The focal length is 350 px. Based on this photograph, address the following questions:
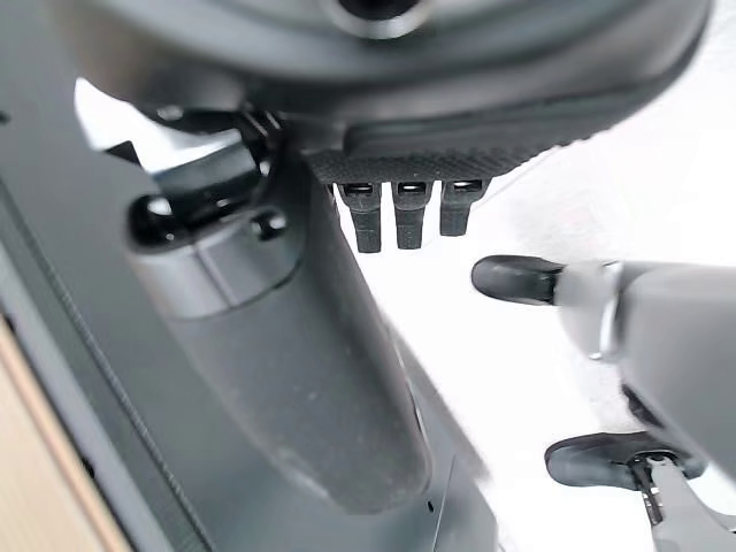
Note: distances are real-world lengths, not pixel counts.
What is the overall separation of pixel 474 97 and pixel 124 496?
0.269 m

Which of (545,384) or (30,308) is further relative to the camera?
(545,384)

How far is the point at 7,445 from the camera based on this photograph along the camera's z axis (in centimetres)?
19.4

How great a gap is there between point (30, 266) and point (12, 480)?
13.1cm

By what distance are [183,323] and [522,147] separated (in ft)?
0.239

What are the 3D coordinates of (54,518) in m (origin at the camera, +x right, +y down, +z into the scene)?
(-0.176, 0.130, 0.192)

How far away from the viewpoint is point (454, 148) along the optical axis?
0.070m

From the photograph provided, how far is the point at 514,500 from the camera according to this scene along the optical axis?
1.884ft

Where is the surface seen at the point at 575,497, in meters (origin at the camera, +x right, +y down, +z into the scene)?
(0.332, 0.336, 0.553)

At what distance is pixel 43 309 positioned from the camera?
221 millimetres

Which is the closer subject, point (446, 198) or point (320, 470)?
point (320, 470)

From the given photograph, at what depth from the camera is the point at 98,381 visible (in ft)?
0.727

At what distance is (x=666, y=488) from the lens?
414mm

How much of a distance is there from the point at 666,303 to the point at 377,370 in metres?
0.194

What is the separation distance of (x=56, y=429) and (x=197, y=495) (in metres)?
0.093

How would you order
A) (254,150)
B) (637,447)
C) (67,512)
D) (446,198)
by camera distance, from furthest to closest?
(637,447) → (67,512) → (446,198) → (254,150)

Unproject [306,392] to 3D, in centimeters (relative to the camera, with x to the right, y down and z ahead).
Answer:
(-1.3, 2.2, 7.3)

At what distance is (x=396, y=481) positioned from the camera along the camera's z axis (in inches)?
4.04

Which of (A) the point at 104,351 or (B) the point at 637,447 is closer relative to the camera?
(A) the point at 104,351

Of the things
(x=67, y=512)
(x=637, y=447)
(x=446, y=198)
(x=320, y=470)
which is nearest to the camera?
(x=320, y=470)

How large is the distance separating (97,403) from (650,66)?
28.6 centimetres

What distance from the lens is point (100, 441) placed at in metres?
0.208

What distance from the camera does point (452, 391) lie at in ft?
1.913
